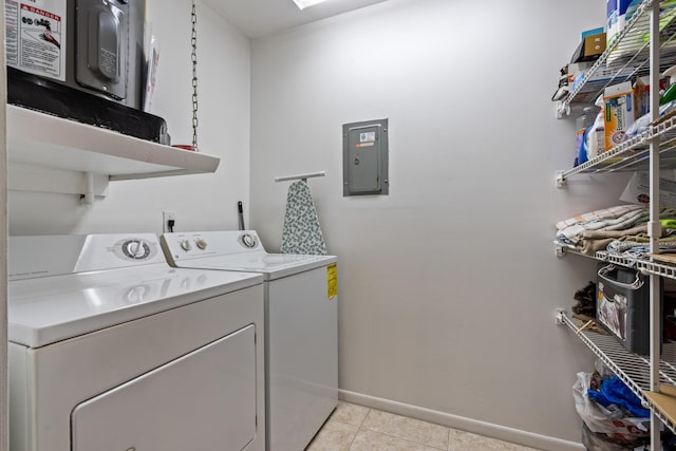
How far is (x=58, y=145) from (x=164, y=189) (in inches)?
39.1

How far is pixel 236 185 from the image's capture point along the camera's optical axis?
2.22 metres

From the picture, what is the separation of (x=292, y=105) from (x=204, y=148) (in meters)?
0.69

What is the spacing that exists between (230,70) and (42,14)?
59.8 inches

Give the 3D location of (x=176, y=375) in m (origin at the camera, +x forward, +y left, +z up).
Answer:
(0.86, 0.45, -0.42)

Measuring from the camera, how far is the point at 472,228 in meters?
1.73

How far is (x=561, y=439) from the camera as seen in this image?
61.2 inches

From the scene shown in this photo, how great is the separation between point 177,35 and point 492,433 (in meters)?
2.85

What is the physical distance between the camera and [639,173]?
136cm

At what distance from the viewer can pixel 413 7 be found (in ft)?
6.08

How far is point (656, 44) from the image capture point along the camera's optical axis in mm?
824

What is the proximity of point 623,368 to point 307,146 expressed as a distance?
6.30ft

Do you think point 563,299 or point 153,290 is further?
point 563,299

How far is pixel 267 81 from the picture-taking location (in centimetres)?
230

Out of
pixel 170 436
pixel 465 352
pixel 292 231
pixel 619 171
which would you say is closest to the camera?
pixel 170 436

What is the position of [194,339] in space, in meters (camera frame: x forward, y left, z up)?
(0.92, 0.43, -0.34)

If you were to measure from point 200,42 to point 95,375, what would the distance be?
197 cm

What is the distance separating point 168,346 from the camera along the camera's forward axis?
0.84 meters

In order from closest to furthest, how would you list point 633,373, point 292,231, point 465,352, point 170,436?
point 170,436
point 633,373
point 465,352
point 292,231

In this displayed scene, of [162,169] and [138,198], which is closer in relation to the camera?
[162,169]

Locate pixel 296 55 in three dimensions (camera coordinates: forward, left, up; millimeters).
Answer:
(2191, 298, 1215)

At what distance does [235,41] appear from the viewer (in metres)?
2.21

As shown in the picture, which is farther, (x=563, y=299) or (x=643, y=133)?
(x=563, y=299)
